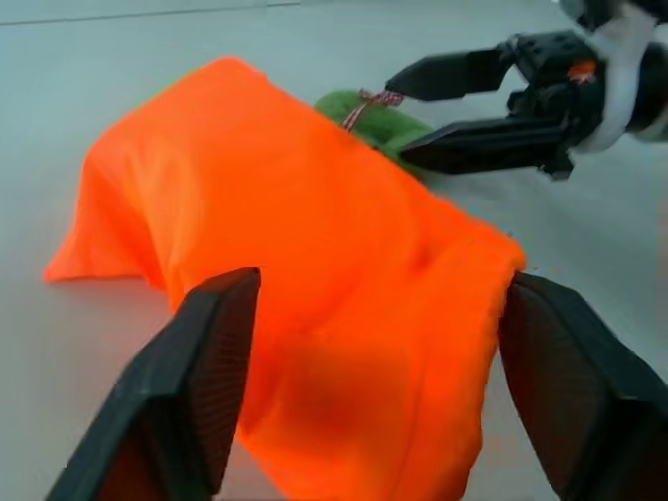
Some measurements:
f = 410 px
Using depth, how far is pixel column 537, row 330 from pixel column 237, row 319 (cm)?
That's roughly 5.8 cm.

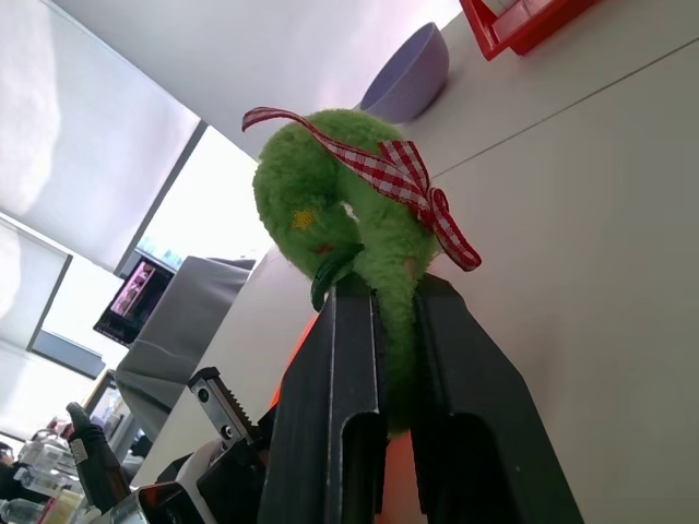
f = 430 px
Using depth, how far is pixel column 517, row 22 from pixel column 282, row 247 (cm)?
That's roughly 37.2 cm.

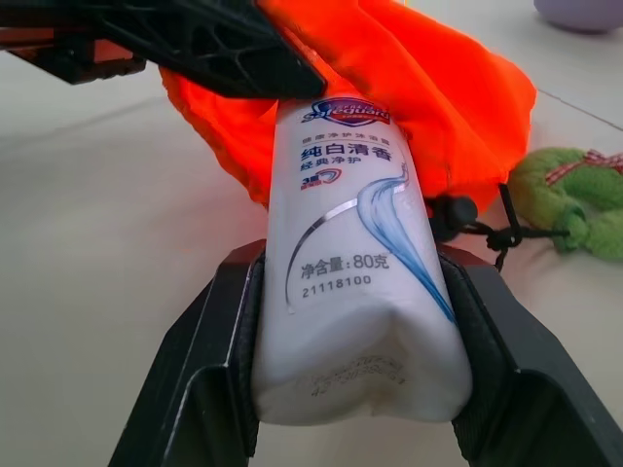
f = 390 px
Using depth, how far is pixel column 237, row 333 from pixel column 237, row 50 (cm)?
That's roughly 7.3 cm.

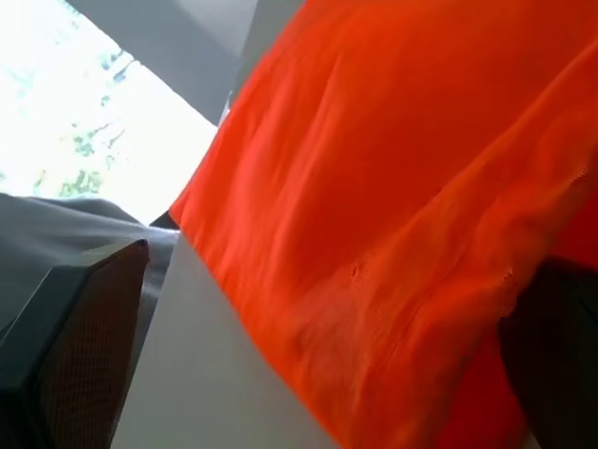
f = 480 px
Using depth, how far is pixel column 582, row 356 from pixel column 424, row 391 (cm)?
That's roughly 2.3 cm.

